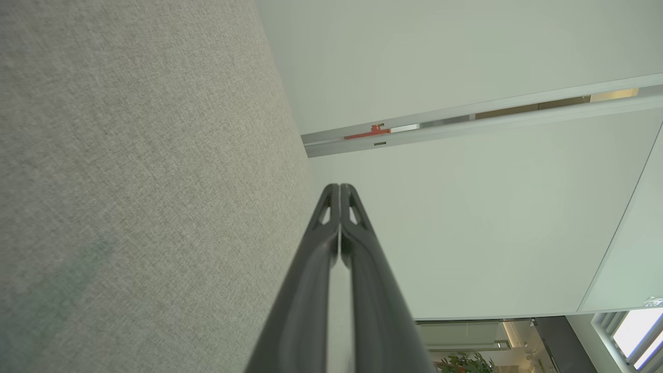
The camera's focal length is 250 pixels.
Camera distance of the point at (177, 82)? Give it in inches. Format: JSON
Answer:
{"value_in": 7.1}
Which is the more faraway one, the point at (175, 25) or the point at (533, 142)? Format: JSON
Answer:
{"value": "point at (533, 142)"}
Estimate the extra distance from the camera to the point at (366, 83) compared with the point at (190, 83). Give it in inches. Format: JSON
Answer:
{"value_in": 18.4}
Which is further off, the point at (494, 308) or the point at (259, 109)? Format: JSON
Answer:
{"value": "point at (494, 308)"}
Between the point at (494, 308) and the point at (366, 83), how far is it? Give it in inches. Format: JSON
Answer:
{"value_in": 42.8}
